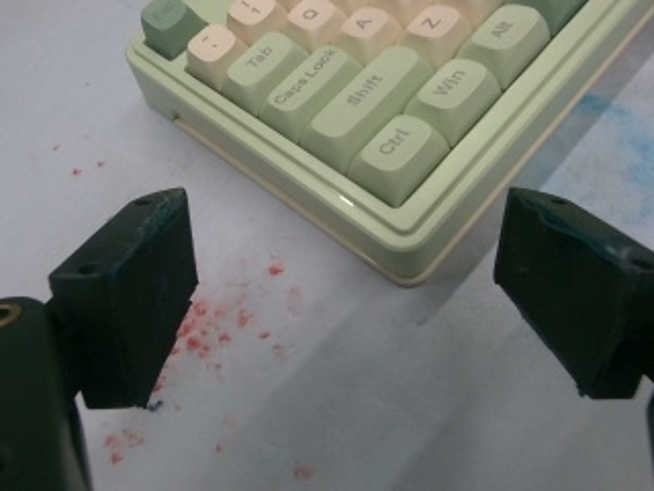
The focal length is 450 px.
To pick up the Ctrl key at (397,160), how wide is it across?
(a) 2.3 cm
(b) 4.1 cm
a

